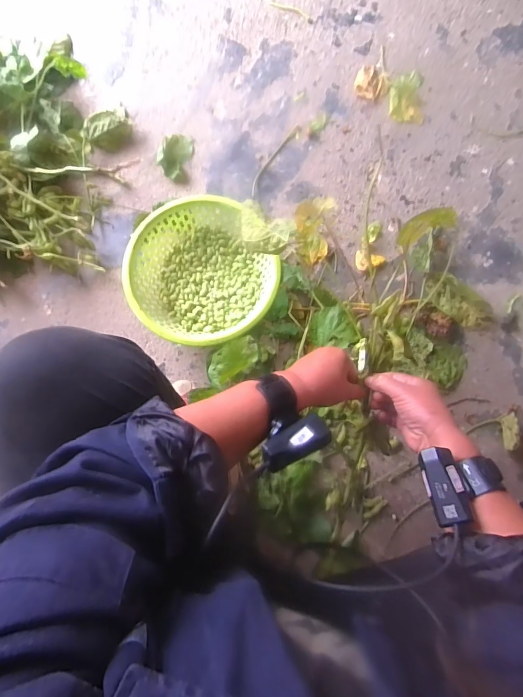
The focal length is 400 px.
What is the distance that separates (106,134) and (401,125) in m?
0.651

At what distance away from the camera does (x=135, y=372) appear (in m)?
0.430

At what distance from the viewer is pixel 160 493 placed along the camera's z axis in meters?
0.329

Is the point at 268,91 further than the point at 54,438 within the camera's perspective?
Yes

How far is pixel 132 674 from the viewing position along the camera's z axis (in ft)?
0.659

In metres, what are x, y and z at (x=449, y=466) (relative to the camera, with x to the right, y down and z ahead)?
(0.187, 0.116, 0.401)

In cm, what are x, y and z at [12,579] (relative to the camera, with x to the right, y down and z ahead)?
(-13.5, 12.5, 23.0)

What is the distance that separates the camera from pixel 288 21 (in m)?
0.921

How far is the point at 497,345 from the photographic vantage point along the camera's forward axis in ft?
2.632

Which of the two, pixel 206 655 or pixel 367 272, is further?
pixel 367 272

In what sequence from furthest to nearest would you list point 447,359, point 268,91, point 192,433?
point 268,91 → point 447,359 → point 192,433

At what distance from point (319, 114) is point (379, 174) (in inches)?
7.68

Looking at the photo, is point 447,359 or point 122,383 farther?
point 447,359

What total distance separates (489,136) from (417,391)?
0.723 m

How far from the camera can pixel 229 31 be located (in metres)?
0.922

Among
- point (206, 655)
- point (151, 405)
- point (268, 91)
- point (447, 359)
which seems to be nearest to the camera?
point (206, 655)

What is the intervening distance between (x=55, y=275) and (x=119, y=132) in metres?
0.341

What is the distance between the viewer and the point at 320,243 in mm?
827

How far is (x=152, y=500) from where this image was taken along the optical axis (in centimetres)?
32.3

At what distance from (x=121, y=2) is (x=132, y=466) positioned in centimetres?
113.8

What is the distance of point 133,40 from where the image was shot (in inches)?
36.59

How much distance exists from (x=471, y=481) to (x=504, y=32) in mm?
1094

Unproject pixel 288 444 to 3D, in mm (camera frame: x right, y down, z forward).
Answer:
(27, 94, 400)
